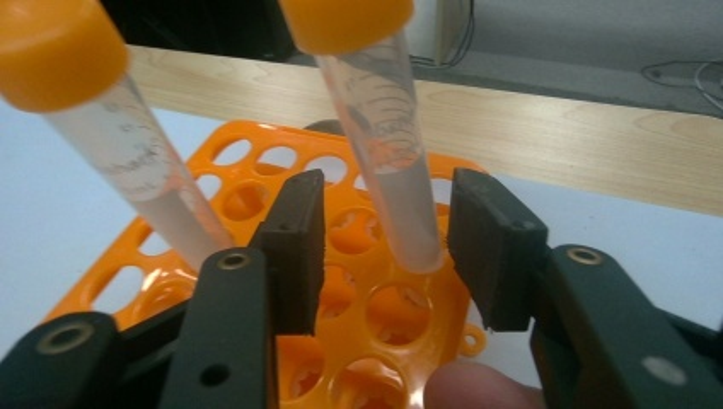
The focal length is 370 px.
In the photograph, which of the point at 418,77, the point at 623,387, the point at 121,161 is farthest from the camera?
the point at 418,77

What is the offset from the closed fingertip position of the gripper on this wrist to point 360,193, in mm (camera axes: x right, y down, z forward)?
(-9, -13, 25)

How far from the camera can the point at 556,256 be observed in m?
0.072

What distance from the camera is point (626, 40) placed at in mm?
1397

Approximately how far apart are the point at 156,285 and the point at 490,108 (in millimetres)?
230

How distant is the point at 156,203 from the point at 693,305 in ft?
0.642

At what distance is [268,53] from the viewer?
143.3 centimetres

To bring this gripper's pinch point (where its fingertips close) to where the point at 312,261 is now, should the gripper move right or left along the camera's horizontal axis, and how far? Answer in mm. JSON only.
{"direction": "left", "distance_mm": 19}

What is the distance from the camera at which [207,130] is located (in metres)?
0.251

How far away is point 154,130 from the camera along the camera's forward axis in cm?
7.8

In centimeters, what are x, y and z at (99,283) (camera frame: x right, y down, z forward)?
(-8.9, 2.7, 12.6)

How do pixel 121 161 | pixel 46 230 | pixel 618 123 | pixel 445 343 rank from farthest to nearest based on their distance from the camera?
pixel 618 123, pixel 46 230, pixel 445 343, pixel 121 161

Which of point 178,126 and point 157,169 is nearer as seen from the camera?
point 157,169

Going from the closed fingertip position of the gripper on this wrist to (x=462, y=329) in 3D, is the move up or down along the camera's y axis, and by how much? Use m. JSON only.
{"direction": "down", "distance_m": 0.026}

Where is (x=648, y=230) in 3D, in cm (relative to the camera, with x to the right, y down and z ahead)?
(13.2, 1.2, 16.7)

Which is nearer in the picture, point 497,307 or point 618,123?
point 497,307

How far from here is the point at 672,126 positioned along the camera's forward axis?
0.230 metres

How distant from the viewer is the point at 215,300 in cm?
6.2

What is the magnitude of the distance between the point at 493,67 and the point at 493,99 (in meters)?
1.269

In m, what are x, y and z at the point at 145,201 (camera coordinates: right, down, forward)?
(-0.051, -0.001, 0.088)

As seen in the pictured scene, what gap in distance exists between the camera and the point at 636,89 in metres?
1.226

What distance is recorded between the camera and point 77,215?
214 millimetres

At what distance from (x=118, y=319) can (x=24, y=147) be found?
0.781 ft

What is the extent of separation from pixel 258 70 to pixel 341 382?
29.6 centimetres

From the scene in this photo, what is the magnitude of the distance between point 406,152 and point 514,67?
1494mm

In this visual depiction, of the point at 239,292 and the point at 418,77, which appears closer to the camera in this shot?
the point at 239,292

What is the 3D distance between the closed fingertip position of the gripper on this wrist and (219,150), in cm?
9.3
